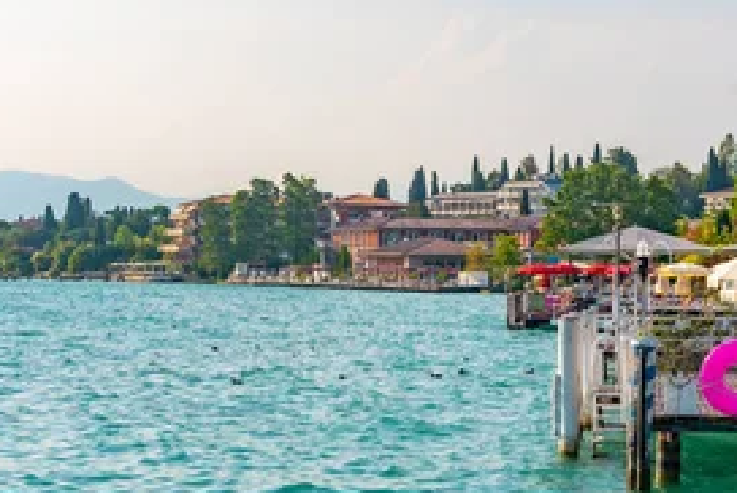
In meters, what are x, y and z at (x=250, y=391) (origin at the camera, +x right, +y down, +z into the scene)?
(-3.34, 4.12, 45.46)

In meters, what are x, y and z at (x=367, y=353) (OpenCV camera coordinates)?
(-0.05, 4.36, 65.08)

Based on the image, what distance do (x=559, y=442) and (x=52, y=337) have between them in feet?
178

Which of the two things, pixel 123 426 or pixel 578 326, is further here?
pixel 123 426

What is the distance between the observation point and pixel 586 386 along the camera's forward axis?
28.7 meters

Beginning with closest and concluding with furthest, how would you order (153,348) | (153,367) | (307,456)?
(307,456) → (153,367) → (153,348)

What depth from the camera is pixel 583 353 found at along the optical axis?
28.2 meters

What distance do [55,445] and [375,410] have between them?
32.2 feet

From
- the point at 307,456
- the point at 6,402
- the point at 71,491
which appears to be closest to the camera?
the point at 71,491

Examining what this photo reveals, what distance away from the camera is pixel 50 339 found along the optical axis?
75.2 meters

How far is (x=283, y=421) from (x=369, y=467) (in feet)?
28.9

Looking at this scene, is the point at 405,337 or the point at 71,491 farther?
the point at 405,337

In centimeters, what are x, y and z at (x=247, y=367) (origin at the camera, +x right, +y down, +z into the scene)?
(-424, 424, 5624)

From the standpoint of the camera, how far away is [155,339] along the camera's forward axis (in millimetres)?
76986

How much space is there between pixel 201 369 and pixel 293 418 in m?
18.0

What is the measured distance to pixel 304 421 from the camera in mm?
36550

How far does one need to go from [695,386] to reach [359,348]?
153 ft

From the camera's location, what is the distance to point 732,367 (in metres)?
23.4

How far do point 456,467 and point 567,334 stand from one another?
145 inches

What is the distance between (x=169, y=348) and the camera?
69624 mm

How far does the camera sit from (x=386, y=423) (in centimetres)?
3569

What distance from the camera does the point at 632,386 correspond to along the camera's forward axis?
2371 cm
